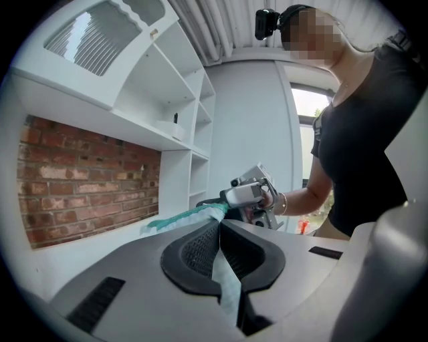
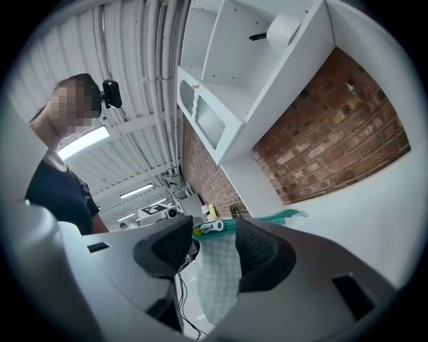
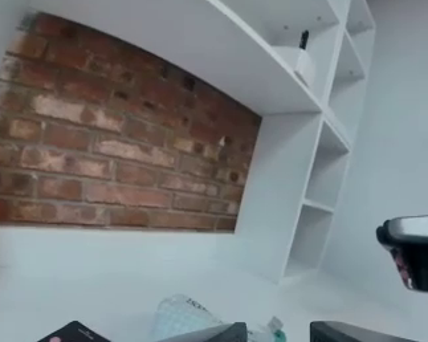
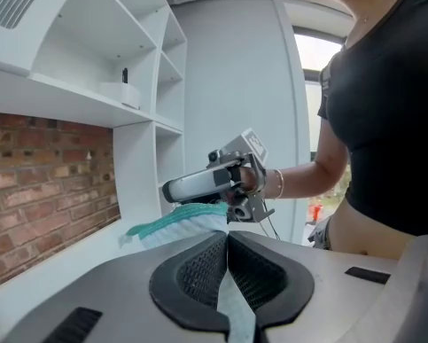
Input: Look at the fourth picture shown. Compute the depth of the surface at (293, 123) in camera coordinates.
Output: 31.4 inches
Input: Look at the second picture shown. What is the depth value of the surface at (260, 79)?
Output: 14.7 inches
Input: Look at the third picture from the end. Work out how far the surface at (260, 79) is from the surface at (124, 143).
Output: 101.1 inches
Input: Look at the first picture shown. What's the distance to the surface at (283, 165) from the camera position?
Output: 31.9 inches
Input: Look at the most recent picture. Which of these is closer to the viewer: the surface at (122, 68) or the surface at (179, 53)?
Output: the surface at (122, 68)
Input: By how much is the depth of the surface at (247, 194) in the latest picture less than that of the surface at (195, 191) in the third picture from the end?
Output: 112.5 inches
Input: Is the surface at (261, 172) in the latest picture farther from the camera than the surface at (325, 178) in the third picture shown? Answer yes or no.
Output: no
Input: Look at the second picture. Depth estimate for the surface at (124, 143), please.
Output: 68.4 inches
